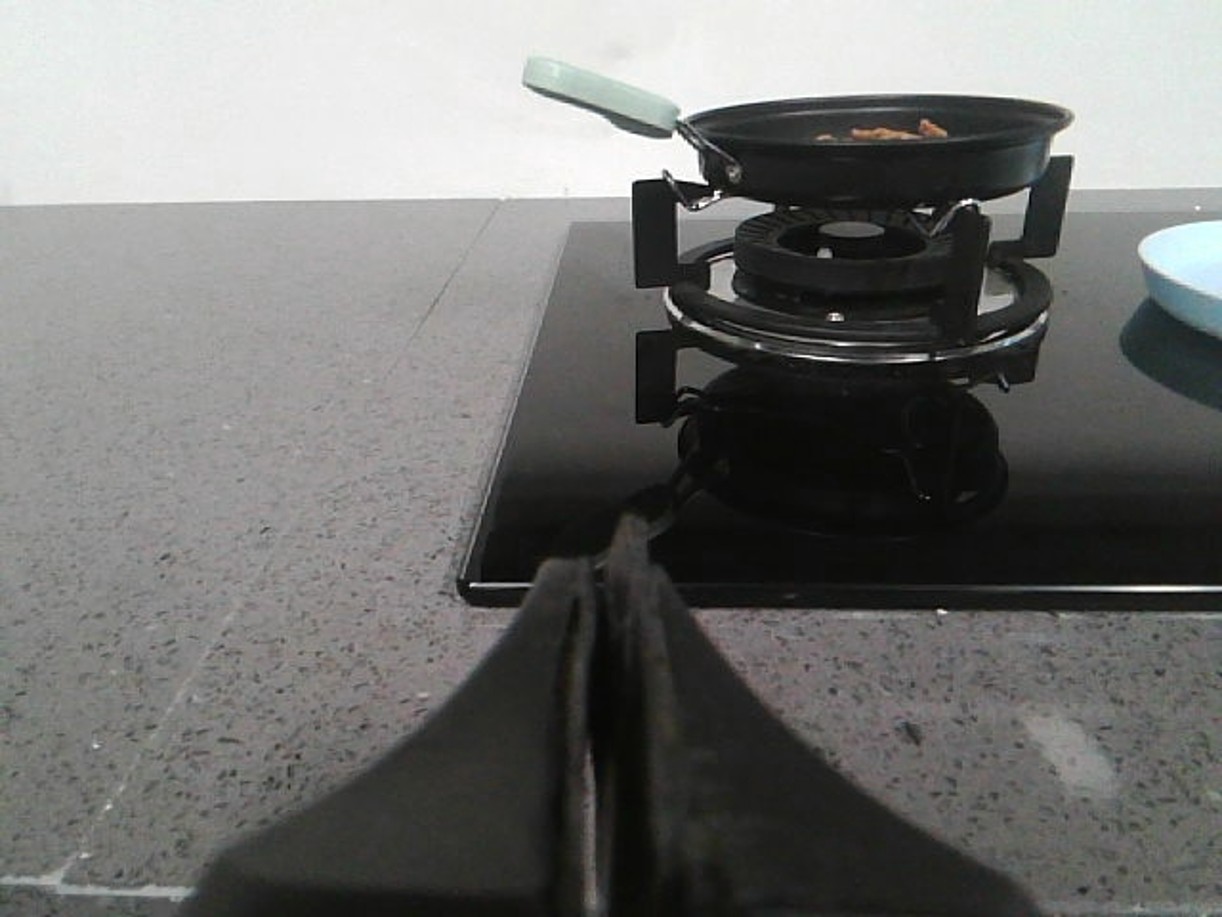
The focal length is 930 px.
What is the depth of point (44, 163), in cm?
70.9
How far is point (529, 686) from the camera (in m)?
0.085
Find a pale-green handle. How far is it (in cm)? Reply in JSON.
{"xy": [598, 90], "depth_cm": 35.6}
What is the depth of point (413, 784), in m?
0.067
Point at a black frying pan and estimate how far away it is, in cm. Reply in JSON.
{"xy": [871, 146], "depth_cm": 34.1}
